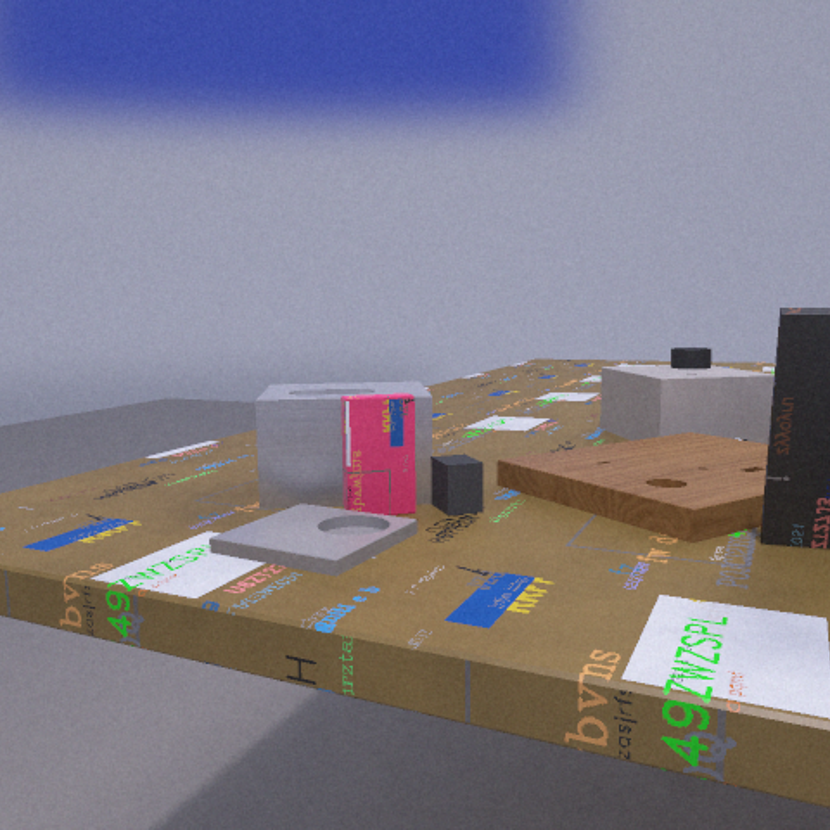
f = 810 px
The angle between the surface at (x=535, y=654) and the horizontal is 0 degrees.
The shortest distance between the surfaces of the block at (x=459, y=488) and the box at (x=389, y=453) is 1.7 cm.
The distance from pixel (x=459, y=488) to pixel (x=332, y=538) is 10.9 cm.
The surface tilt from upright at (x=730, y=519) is 0 degrees.
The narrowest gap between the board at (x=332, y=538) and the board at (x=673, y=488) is 11.7 cm.
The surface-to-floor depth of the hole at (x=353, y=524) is 0.7 cm.
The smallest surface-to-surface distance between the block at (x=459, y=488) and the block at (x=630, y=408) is 25.5 cm.
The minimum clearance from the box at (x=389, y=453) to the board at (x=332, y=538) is 0.8 cm.
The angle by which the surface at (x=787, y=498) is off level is 71 degrees.
